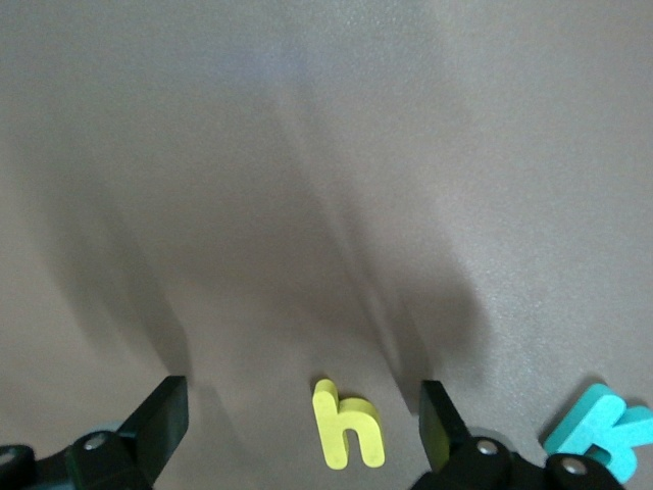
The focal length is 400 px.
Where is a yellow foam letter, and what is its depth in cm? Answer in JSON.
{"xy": [354, 413], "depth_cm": 14.6}
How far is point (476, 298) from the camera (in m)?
0.14
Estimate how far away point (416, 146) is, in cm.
13.1
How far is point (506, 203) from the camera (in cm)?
13.0
